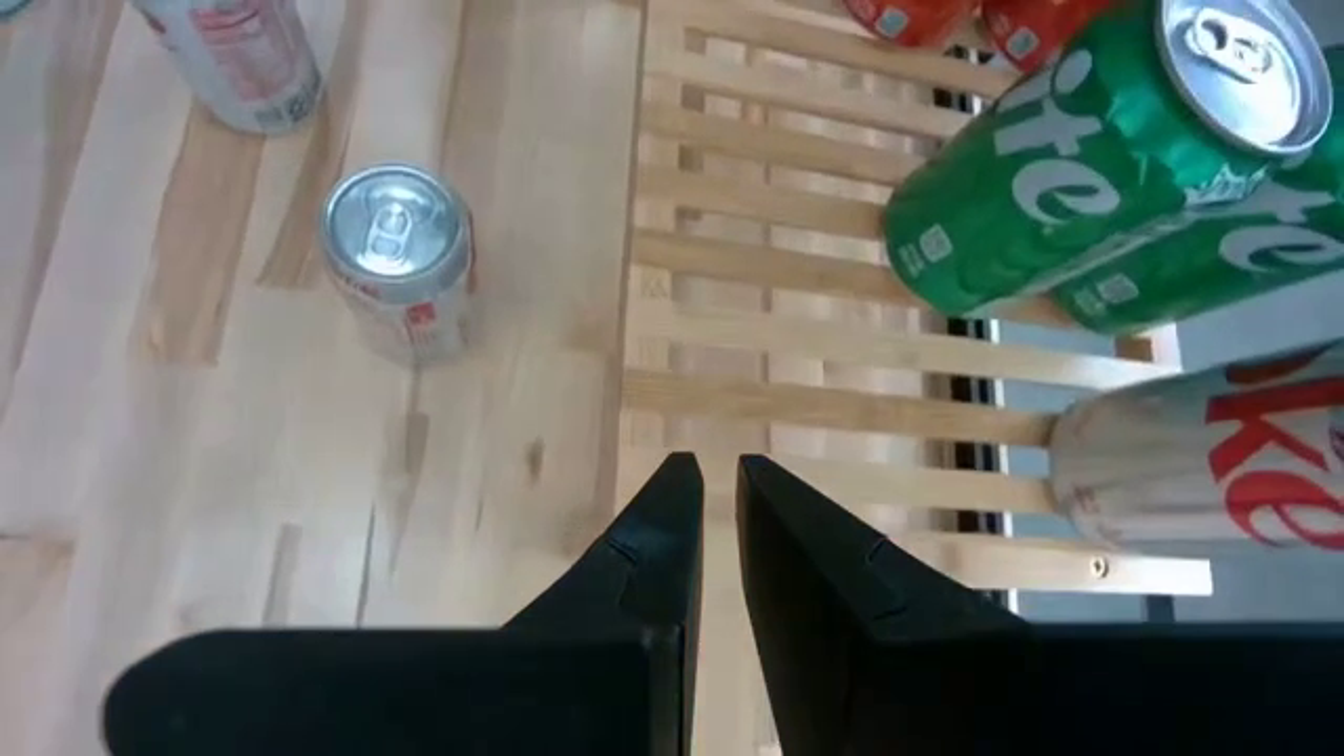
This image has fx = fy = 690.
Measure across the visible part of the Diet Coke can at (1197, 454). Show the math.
True span ≈ 6.1 cm
Opposite edges: (1195, 372), (1201, 555)
Span in the image = √((1201 − 1195)² + (555 − 372)²) = 183 px
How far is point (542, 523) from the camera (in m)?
0.382
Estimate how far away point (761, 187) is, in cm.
27.0
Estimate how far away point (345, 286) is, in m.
0.282
